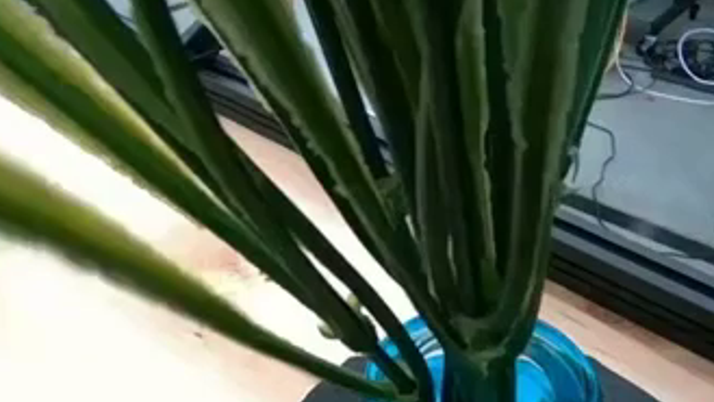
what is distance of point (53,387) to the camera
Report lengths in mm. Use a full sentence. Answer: From the lens, point (53,387) is about 234 mm away.
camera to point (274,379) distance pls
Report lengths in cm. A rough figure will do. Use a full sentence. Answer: From the viewpoint of this photo, point (274,379) is 23 cm away.
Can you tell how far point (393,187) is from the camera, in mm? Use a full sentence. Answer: In camera coordinates, point (393,187) has a depth of 75 mm.
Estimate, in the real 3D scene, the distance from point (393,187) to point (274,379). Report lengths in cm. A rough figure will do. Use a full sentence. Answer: From point (393,187) to point (274,379) it is 17 cm.
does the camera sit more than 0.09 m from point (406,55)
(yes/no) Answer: No
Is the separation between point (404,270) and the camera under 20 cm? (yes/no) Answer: Yes
